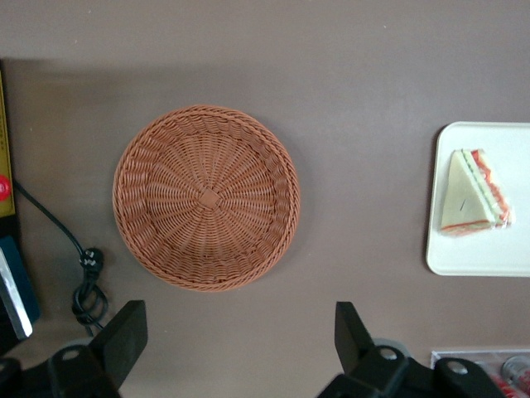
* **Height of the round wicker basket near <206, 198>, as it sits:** 5.9 cm
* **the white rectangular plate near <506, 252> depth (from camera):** 57.0 cm
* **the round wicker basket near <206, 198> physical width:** 28.9 cm
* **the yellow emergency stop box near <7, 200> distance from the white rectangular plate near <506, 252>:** 85.4 cm
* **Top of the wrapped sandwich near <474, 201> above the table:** 10.4 cm
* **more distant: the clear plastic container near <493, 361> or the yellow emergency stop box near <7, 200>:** the clear plastic container
